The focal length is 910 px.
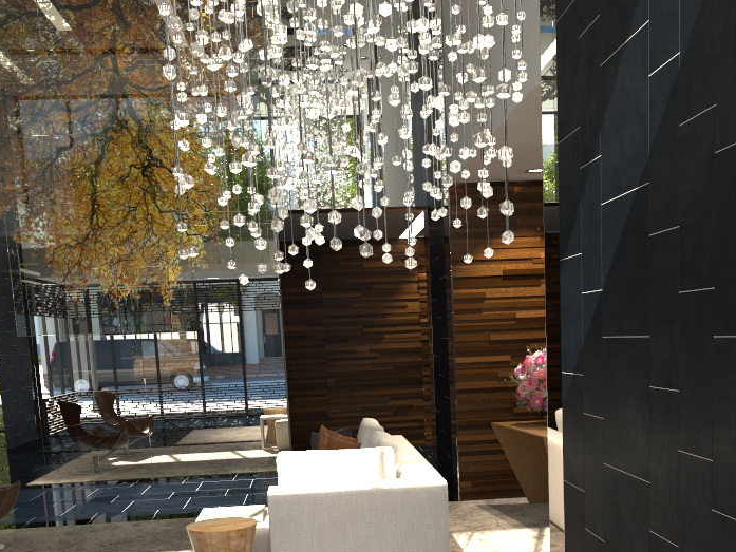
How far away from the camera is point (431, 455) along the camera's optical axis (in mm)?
11323

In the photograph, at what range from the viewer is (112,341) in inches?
365

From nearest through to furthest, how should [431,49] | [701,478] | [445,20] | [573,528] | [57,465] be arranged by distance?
[701,478] → [431,49] → [573,528] → [445,20] → [57,465]

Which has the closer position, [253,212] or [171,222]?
[253,212]

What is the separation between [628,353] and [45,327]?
241 inches

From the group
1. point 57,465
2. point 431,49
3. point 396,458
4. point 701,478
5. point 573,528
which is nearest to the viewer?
point 701,478

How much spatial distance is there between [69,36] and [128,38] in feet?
1.61

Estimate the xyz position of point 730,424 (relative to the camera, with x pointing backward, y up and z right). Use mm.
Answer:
(-2723, -446, 1111)

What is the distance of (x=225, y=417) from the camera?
9.28 m

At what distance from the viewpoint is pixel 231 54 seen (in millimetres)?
2926

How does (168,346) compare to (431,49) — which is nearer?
(431,49)

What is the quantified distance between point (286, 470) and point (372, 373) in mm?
7094

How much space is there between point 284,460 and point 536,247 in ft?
12.4

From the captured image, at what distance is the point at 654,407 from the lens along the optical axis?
11.0ft

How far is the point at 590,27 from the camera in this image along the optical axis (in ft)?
13.7

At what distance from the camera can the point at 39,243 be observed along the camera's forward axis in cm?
838

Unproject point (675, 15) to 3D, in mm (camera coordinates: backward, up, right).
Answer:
(-3245, 845, 1024)

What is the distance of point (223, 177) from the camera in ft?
28.0

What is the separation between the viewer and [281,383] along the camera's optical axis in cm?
934

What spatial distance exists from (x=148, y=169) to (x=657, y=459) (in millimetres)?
6187

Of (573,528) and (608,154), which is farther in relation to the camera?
(573,528)

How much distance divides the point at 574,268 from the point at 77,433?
639 cm

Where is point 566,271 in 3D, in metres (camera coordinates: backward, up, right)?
(-4.53, 0.02, 0.97)
